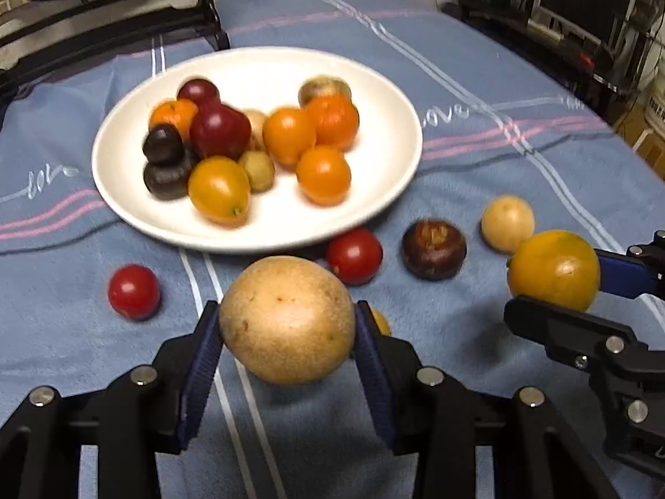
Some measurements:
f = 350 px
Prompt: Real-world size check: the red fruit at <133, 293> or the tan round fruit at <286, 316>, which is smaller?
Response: red fruit

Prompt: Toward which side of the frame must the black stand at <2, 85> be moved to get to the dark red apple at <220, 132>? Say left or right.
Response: right

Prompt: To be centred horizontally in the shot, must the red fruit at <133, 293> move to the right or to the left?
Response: right

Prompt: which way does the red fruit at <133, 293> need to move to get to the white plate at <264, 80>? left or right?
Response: right

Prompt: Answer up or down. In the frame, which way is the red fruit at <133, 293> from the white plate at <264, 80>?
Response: down

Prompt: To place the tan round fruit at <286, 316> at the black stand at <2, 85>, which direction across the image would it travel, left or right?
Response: left

